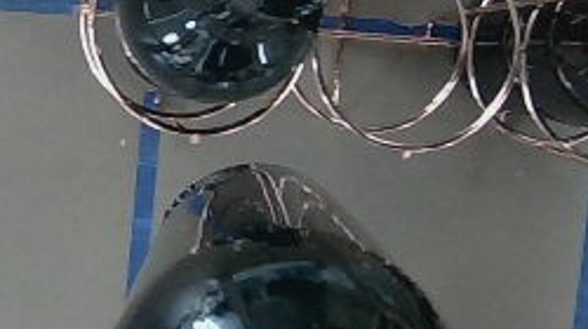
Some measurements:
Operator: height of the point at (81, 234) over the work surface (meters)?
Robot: about 0.000 meters
